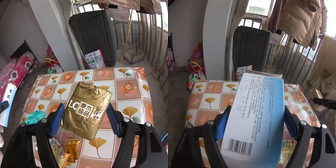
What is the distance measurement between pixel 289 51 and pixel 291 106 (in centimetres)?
140.1

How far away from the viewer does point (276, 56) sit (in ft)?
5.176

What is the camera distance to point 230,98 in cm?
35.2

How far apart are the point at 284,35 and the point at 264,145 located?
5.099 feet

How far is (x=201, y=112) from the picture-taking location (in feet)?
0.853

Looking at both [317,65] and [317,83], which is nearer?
[317,65]

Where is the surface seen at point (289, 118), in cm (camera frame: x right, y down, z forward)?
(4.3, 4.0, 8.0)

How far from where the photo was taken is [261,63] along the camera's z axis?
1.051m

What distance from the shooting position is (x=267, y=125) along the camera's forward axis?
8.2cm

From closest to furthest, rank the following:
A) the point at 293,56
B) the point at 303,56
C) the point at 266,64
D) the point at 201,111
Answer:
the point at 201,111 → the point at 303,56 → the point at 293,56 → the point at 266,64

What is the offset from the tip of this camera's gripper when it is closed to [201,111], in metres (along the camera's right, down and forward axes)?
(-0.216, 0.070, 0.134)

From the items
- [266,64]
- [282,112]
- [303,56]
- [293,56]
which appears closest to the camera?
[282,112]

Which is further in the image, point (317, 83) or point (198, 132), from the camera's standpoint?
point (317, 83)

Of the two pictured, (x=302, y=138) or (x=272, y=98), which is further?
(x=272, y=98)

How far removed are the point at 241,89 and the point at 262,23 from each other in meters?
1.465

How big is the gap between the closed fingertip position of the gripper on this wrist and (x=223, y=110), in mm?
217

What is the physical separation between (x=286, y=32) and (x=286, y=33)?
3.278ft

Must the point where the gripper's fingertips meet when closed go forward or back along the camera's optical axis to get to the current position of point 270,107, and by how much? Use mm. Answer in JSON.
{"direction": "back", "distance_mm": 34}

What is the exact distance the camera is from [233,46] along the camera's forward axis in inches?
34.28

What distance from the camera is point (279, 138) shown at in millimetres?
71

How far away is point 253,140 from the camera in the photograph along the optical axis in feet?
0.229

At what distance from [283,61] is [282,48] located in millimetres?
295

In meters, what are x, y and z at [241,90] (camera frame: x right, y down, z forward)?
(-0.013, 0.009, 0.105)

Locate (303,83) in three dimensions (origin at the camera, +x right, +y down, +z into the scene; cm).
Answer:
(76.9, -2.1, 100.9)

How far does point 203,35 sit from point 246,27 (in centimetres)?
50.5

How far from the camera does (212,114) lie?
26.9 cm

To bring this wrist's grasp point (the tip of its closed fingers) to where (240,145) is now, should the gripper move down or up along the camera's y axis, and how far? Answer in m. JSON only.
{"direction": "down", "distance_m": 0.025}
